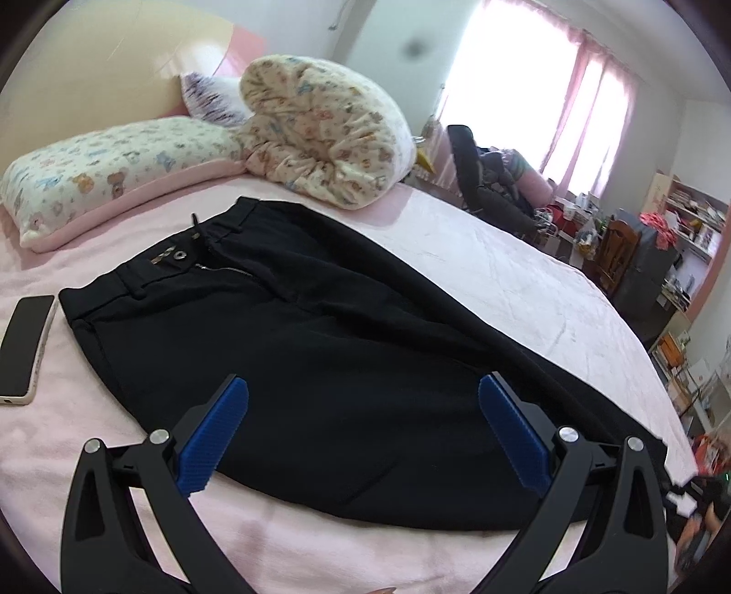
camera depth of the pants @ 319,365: 24.9 cm
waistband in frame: yes
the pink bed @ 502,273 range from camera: 67.8 cm
